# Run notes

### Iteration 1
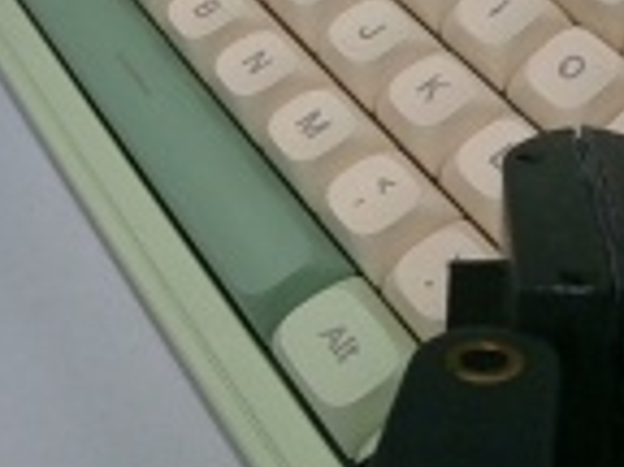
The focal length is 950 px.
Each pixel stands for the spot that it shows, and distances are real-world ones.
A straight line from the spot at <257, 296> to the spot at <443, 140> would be 0.038 metres long.
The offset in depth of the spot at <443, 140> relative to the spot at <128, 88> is -0.030 metres.

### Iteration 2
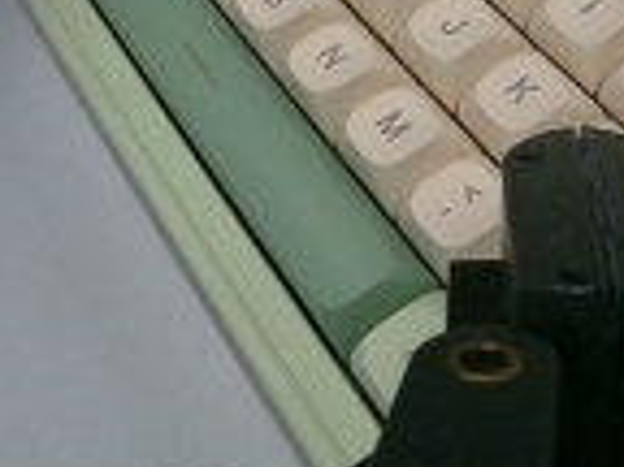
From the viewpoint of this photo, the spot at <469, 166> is 0.142 metres away.
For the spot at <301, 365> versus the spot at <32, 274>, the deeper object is the spot at <32, 274>.
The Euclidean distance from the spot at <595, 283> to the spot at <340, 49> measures 0.100 metres.
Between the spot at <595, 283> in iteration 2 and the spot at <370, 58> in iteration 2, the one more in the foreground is the spot at <595, 283> in iteration 2.
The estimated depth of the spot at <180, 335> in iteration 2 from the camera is 0.180 metres.
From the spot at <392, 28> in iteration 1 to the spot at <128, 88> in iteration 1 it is 0.050 metres.
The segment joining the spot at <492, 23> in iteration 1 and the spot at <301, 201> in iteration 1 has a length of 0.045 metres.
